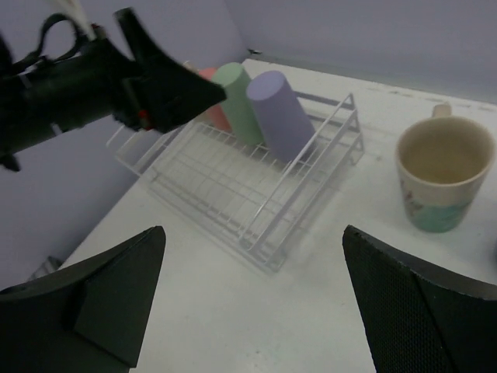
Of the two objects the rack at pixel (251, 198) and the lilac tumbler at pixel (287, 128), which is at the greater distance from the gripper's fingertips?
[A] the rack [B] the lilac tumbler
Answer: A
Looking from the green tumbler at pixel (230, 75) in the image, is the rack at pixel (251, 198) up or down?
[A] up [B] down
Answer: B
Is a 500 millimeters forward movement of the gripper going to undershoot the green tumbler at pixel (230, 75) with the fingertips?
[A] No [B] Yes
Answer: A
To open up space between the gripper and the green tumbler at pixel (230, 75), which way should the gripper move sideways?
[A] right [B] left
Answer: A
